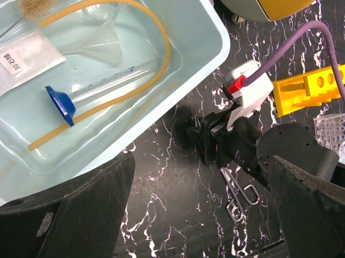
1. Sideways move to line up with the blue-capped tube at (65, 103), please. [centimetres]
left by 17.1 cm
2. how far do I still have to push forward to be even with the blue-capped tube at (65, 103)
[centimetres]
13.1 cm
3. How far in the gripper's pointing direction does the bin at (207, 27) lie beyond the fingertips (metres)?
0.198 m
